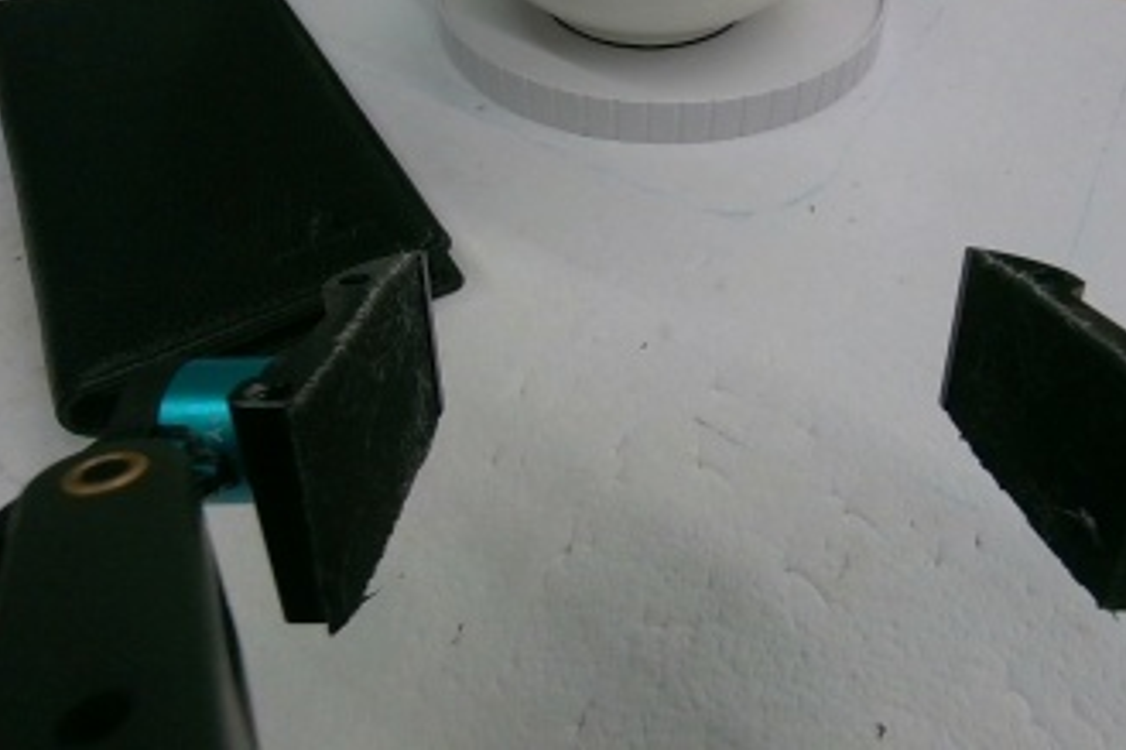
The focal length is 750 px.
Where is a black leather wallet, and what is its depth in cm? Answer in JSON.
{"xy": [213, 183], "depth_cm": 19.7}
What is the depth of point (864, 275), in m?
0.205
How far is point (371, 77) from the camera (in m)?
0.258
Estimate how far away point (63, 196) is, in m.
0.195
